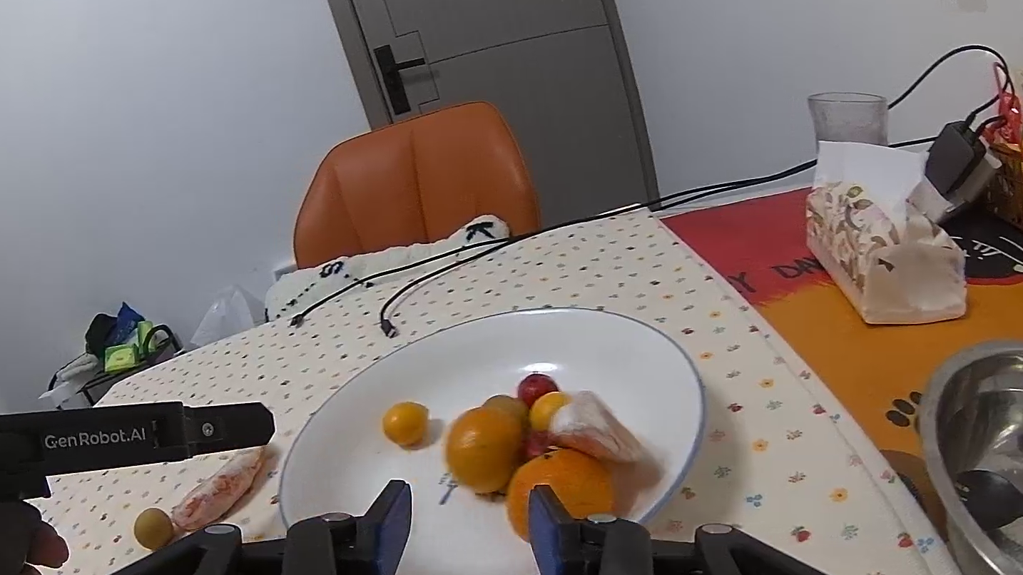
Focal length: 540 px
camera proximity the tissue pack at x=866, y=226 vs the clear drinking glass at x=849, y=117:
The tissue pack
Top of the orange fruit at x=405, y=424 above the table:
3 centimetres
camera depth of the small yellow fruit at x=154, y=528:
28 centimetres
